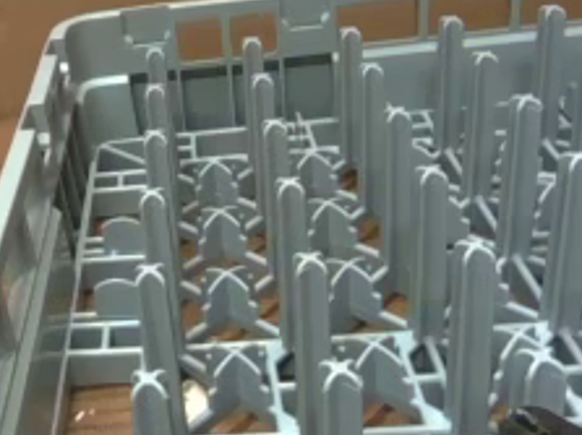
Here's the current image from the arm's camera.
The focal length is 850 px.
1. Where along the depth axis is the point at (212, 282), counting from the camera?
409 millimeters
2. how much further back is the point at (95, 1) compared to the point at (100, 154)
79 millimeters
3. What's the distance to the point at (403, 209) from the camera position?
427 millimeters
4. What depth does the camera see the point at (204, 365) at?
365 millimeters
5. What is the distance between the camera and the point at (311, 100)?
529 millimeters
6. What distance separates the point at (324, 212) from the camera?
451 millimeters
